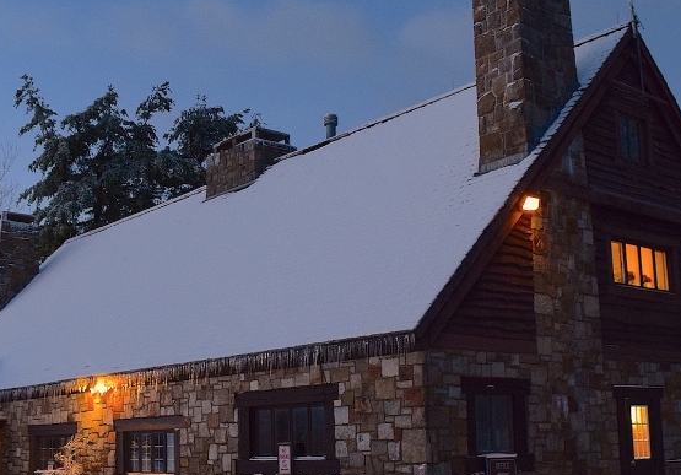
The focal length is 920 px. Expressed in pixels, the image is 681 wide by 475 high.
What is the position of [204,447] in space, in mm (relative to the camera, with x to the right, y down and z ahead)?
(-2204, 3396, 14585)

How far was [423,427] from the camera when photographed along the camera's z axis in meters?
11.4

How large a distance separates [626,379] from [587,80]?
479 cm

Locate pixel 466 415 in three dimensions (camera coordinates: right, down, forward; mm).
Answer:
(1643, 2322, 11956)

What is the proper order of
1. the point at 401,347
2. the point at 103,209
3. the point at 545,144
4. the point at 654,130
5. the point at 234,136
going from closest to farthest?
the point at 401,347
the point at 545,144
the point at 654,130
the point at 234,136
the point at 103,209

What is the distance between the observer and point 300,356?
12790 millimetres

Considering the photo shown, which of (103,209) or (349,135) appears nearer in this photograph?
(349,135)

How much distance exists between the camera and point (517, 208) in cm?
1314

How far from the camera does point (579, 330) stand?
14.0m

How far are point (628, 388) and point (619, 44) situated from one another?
567 centimetres

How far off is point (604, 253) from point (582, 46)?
411 cm

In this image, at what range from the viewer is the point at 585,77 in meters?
15.1

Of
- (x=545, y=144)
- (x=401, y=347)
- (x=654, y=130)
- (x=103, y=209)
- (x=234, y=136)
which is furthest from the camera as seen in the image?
(x=103, y=209)

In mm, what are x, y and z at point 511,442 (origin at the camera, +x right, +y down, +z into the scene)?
(2349, 2832, 12678)

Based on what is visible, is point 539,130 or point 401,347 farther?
point 539,130

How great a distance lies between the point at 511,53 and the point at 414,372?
18.1ft

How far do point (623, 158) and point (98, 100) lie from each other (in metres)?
28.3

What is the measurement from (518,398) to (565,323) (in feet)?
5.25

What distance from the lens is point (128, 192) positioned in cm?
3877

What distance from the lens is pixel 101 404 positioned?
17021mm

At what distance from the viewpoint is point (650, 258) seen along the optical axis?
52.8ft

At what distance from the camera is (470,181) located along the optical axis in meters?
14.1

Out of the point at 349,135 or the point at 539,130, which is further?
the point at 349,135
